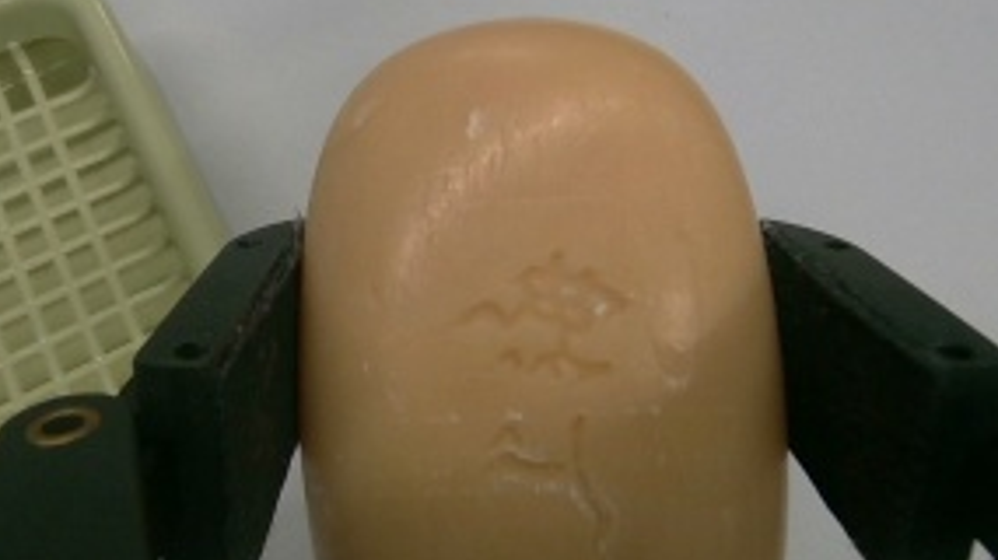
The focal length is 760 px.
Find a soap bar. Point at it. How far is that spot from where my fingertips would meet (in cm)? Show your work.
Where the fingertips would meet: at (516, 281), depth ≈ 11.4 cm
Soap bar: at (548, 428), depth ≈ 7.3 cm
Forward = object depth - fingertip depth = 7.3 - 11.4 = -4.1 cm
Right of the fingertips ≈ 0.0 cm
Down from the fingertips ≈ 1.2 cm
Total distance = sqrt(forward^2 + right^2 + down^2) = sqrt((-4.1)^2 + 0.0^2 + 1.2^2) = 4.3 cm
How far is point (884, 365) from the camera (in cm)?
7.1
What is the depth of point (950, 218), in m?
0.19
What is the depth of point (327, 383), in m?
0.08
